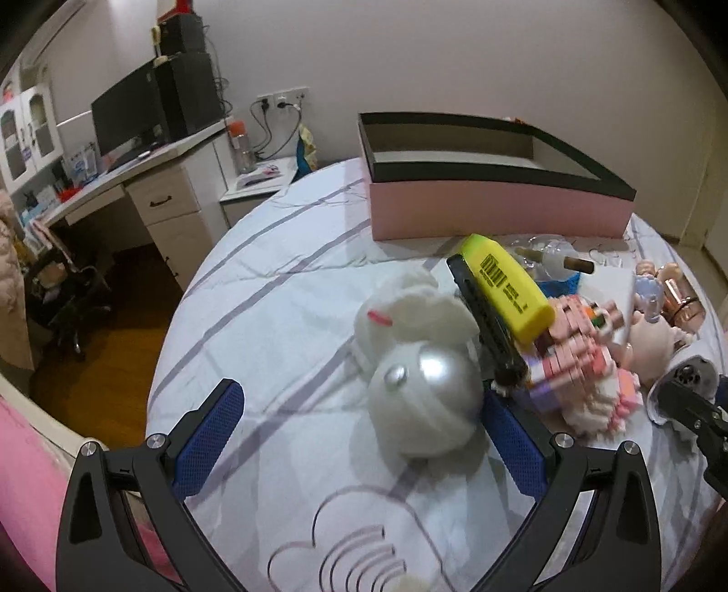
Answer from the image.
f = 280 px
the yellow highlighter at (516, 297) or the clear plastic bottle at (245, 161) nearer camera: yellow highlighter
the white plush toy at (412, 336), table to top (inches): 1.7
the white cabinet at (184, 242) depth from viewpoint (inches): 36.9
